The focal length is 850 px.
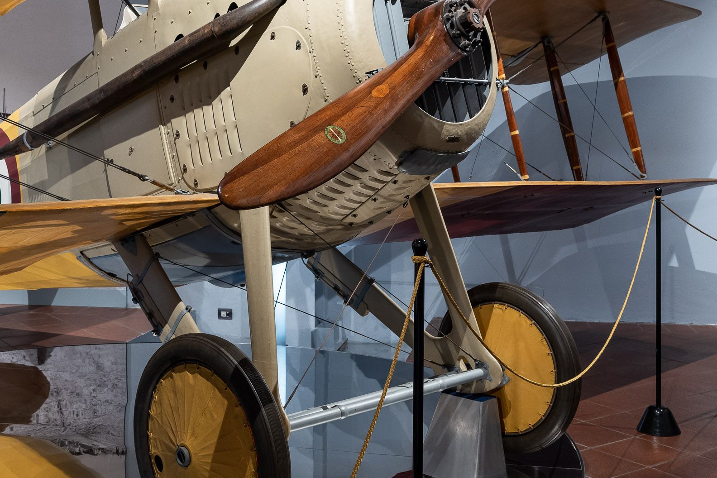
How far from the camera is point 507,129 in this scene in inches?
335

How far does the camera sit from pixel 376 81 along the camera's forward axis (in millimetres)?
2776

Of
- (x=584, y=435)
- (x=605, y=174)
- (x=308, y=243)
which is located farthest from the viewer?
(x=605, y=174)

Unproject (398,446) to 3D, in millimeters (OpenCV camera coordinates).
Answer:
(190, 1002, 4271)

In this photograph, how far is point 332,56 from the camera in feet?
9.83

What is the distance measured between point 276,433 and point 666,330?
628 cm

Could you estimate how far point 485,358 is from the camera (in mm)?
4061

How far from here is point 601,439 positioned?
4880mm

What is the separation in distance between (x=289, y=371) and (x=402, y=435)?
4.77 ft

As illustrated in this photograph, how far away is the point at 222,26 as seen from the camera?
316 cm

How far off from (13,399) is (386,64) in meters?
3.40

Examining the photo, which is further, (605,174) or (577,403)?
(605,174)

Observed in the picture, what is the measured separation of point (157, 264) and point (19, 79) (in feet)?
18.6

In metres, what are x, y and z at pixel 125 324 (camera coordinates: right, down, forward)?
(-2.27, 0.82, 8.25)

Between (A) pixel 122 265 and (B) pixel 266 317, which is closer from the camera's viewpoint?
(B) pixel 266 317

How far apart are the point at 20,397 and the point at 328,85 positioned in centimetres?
323

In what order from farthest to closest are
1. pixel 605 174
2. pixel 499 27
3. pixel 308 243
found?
pixel 605 174
pixel 499 27
pixel 308 243

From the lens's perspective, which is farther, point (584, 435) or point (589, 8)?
point (589, 8)

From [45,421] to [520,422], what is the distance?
2.50m

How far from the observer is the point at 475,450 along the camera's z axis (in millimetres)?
3763

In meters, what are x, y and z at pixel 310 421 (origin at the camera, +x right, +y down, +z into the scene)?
(-0.18, 0.68, 3.26)

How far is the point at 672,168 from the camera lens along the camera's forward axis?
8531 mm

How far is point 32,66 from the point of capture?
27.9 ft
